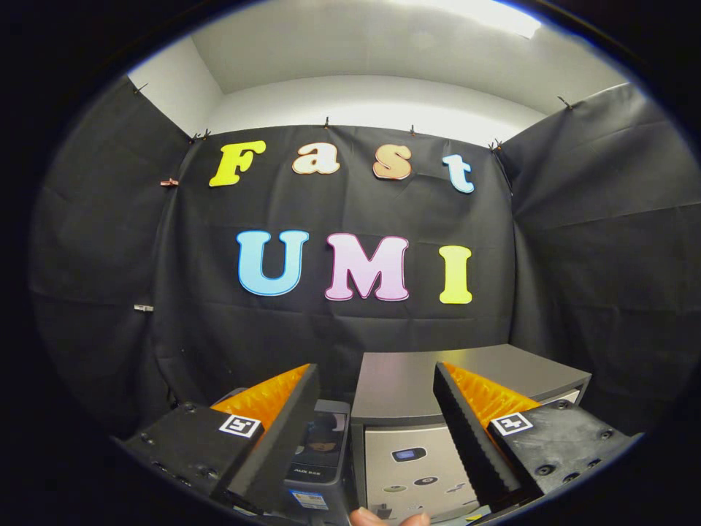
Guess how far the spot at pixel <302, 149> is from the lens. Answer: 1137 millimeters
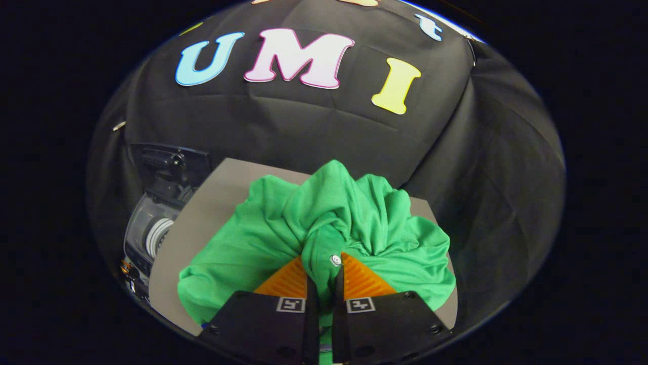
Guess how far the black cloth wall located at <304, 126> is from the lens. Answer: 628 millimeters
